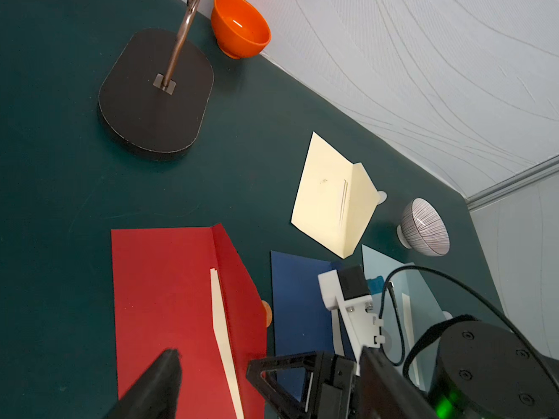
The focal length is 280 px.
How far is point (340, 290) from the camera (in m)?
0.266
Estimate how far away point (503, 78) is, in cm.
58.3
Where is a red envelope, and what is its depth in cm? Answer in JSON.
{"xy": [163, 260], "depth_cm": 30.1}
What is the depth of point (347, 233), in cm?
47.9
